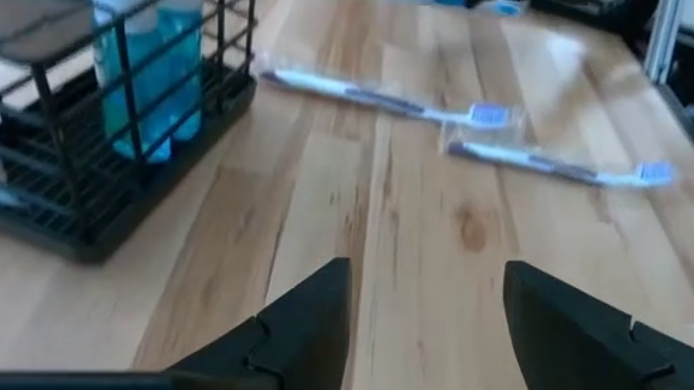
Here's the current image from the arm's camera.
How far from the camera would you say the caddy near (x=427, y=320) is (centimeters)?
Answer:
22.2
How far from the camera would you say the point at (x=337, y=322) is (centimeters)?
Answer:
8.8
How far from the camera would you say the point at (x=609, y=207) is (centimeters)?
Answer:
31.7
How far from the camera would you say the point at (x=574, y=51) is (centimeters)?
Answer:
50.1
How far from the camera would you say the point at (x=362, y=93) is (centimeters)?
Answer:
33.4
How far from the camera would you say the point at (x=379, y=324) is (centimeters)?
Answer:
21.5
